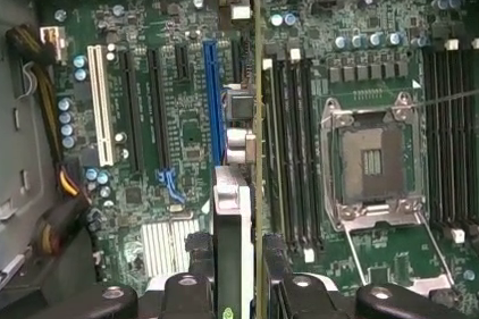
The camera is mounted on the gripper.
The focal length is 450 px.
open gripper how much for the CPU socket, in m? No need to be exact.
0.08m
What depth does the camera see the CPU socket at, in m? No need to be exact.
0.34m
